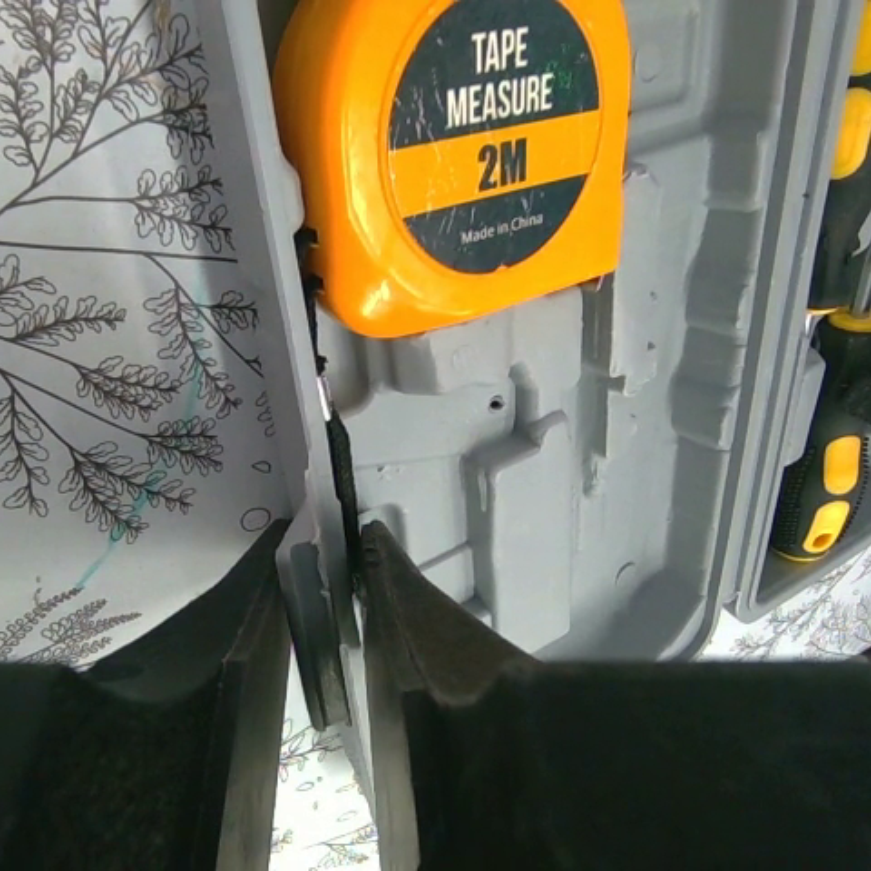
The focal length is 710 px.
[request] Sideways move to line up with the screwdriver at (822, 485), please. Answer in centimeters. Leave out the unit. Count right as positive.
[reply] 15.0
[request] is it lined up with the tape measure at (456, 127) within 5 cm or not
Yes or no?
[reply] no
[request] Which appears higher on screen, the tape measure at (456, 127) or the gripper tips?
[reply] the tape measure at (456, 127)
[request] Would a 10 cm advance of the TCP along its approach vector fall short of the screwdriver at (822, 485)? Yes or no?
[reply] no
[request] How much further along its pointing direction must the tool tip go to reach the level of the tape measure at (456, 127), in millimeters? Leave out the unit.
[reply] 19
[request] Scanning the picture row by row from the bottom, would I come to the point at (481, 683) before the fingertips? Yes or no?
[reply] yes
